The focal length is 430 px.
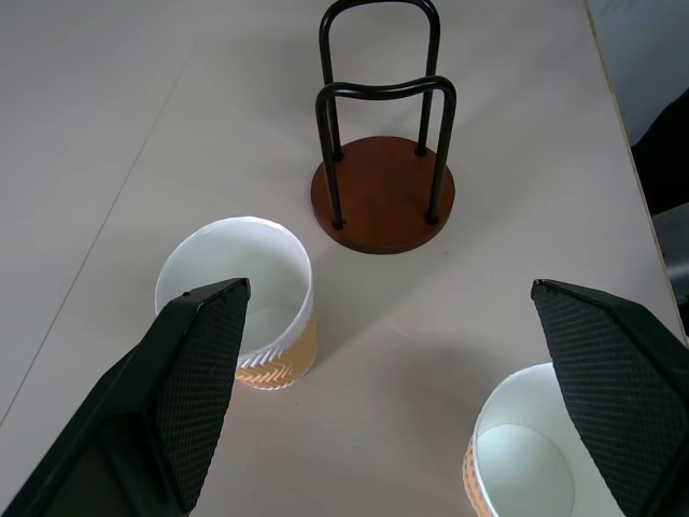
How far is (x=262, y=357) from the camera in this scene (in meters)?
0.182

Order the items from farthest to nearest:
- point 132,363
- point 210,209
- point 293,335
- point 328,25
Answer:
point 210,209 > point 328,25 > point 293,335 > point 132,363

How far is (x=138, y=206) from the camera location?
32.6 centimetres

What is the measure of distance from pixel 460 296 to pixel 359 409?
3.76 inches

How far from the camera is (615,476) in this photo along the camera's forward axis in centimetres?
7.4

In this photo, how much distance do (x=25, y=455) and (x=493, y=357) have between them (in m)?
0.282

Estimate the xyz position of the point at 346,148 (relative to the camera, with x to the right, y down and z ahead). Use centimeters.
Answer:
(0.1, -8.7, 33.1)

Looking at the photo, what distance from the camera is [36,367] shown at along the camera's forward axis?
27.1cm

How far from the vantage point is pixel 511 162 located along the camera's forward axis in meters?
0.316

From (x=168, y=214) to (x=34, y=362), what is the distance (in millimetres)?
131

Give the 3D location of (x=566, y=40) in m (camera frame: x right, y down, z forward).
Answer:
(0.196, -0.194, 0.369)

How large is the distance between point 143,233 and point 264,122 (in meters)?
0.132

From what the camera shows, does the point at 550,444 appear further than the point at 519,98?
No

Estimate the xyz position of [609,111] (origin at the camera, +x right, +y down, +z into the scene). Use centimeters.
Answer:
(20.9, -11.8, 33.0)

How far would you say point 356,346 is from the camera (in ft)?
0.864

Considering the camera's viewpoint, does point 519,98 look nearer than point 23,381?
No

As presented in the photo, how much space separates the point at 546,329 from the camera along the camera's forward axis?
0.098 m

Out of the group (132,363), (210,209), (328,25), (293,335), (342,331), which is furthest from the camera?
(210,209)

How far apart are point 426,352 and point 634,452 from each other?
190mm

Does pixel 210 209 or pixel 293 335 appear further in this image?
pixel 210 209

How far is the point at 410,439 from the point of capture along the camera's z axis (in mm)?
234

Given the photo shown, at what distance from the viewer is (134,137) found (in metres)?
0.361

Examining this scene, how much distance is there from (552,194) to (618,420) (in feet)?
0.855
